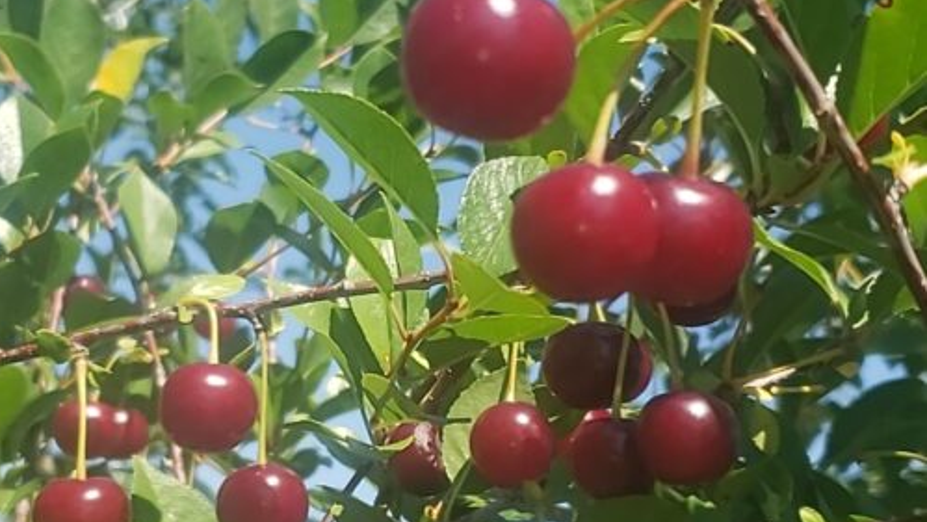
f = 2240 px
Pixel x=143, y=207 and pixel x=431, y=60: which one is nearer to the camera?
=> Pixel x=431, y=60
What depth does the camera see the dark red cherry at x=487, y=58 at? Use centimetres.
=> About 26.4 cm
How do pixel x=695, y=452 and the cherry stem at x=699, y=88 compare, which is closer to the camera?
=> The cherry stem at x=699, y=88
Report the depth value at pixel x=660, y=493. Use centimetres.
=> About 35.7 cm
